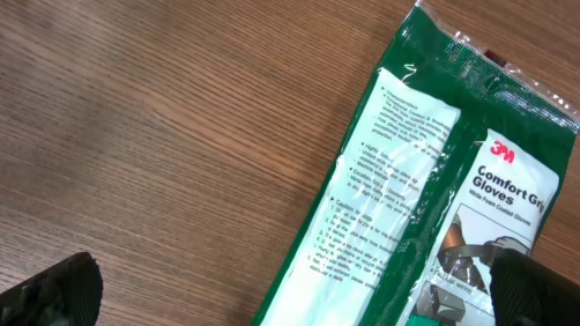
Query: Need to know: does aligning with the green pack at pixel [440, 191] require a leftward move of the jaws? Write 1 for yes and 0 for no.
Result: 0
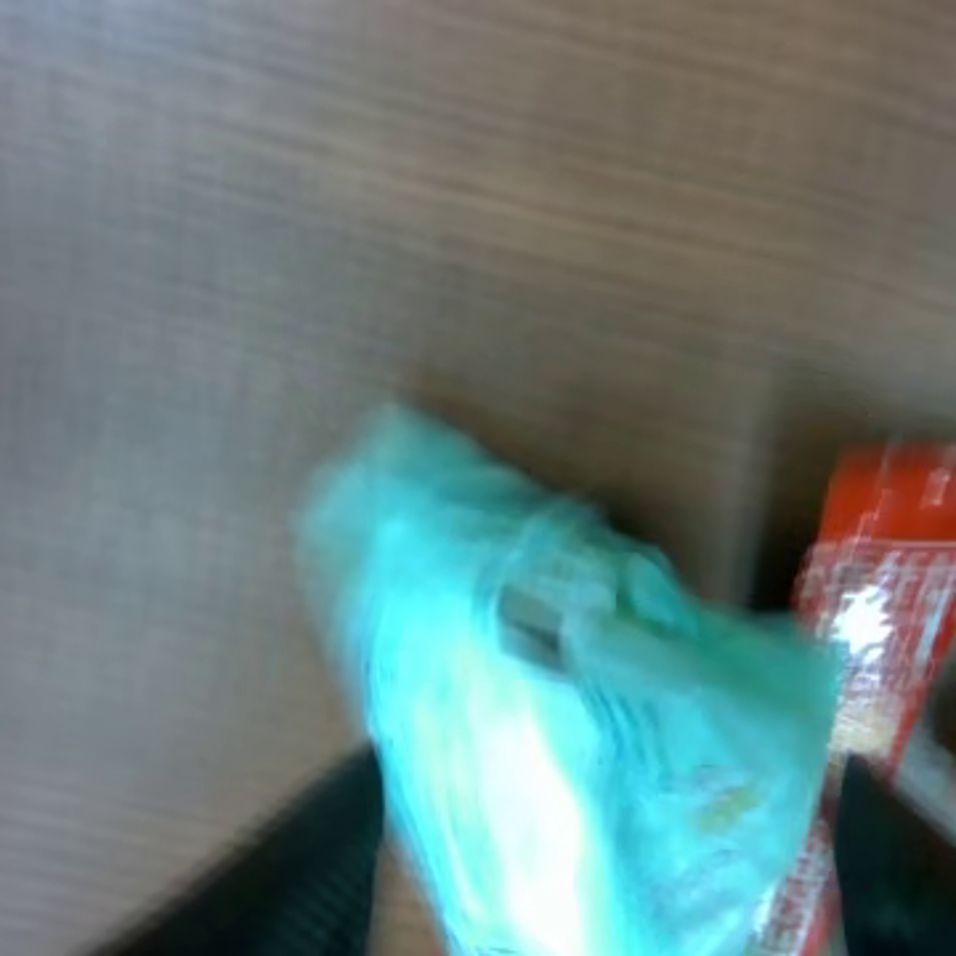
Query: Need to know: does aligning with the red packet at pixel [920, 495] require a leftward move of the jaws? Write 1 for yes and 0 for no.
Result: 0
